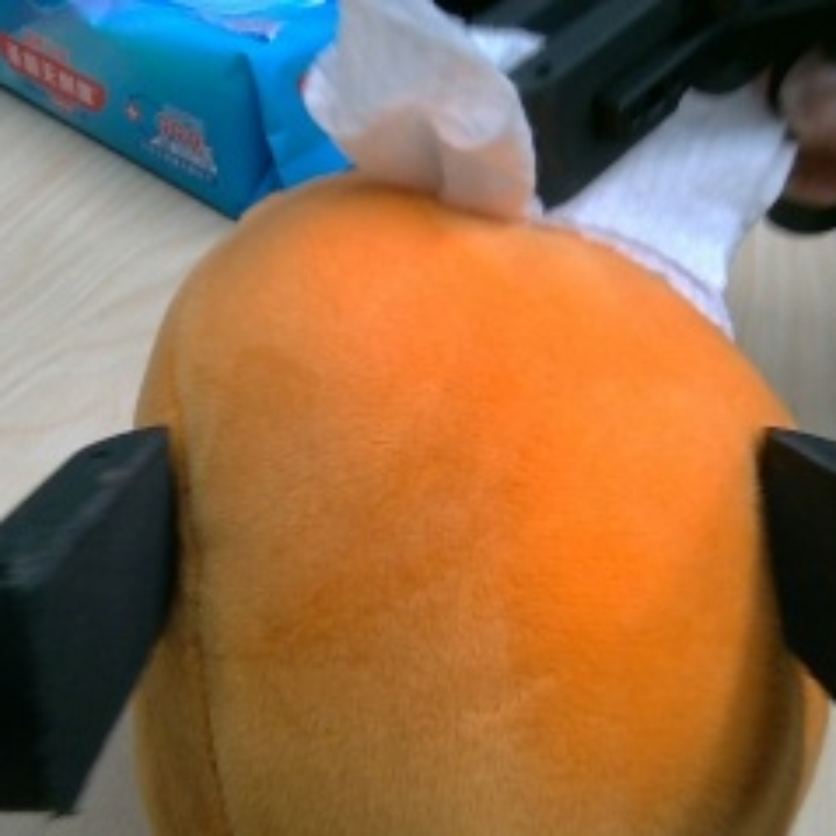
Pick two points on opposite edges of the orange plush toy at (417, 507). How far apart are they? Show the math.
Real span ≈ 6.8 cm
Opposite edges: (183, 507), (757, 507)
Span in pixels = 757 − 183 = 574 px
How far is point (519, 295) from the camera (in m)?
0.100
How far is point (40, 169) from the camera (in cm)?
29.0
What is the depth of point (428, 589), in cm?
7.6
